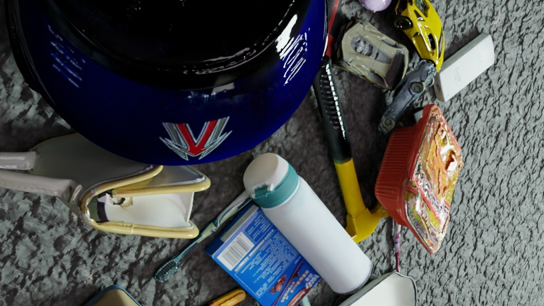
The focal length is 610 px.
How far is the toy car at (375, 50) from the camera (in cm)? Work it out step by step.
Opposite edges: (337, 37), (406, 70)
Physical span across the view ~ 10.3 cm
Apparent span = sqrt((406 - 337)**2 + (70 - 37)**2) = 76 px
Distance from the camera = focal length * physical span / apparent span = 610 * 10.3 / 76 = 82.7 cm
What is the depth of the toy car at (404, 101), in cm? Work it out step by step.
Opposite edges: (434, 64), (378, 127)
Physical span across the view ~ 12.0 cm
Apparent span = sqrt((434 - 378)**2 + (127 - 64)**2) = 84 px
Distance from the camera = focal length * physical span / apparent span = 610 * 12.0 / 84 = 87.1 cm
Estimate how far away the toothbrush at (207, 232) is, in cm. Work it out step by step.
Opposite edges: (156, 280), (249, 195)
Physical span across the view ~ 15.3 cm
Apparent span = sqrt((249 - 156)**2 + (280 - 195)**2) = 126 px
Distance from the camera = focal length * physical span / apparent span = 610 * 15.3 / 126 = 74.1 cm
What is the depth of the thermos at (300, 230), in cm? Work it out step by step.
Opposite edges: (252, 161), (363, 284)
Physical span across the view ~ 21.3 cm
Apparent span = sqrt((363 - 252)**2 + (284 - 161)**2) = 166 px
Distance from the camera = focal length * physical span / apparent span = 610 * 21.3 / 166 = 78.3 cm
